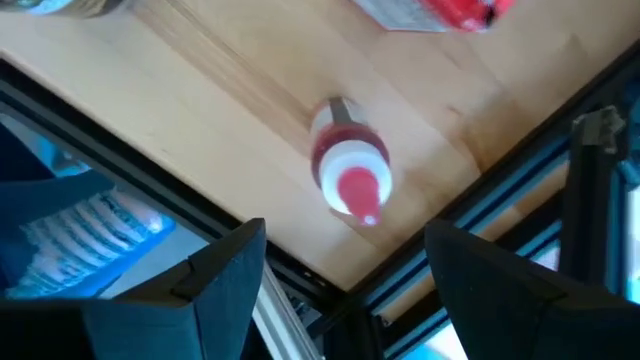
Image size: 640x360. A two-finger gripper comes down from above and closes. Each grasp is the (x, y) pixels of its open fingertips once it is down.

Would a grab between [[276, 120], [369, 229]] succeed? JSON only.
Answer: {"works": true}

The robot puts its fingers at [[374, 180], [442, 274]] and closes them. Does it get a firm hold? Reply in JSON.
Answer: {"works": false, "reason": "finger_hits_object"}

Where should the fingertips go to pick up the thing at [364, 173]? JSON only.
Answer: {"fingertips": [[286, 179], [409, 140]]}

